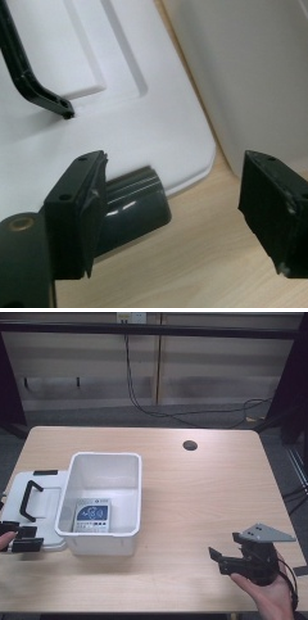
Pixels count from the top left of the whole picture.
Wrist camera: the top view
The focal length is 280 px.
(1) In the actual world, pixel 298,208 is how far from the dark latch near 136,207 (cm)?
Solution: 10.1 centimetres.
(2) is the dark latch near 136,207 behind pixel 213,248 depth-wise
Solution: Nope.
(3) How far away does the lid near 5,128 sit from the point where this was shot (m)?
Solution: 0.156 metres.
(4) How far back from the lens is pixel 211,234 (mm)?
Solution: 208 millimetres.
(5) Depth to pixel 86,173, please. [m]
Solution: 0.086 metres.
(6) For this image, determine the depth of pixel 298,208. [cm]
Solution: 7.2 centimetres.
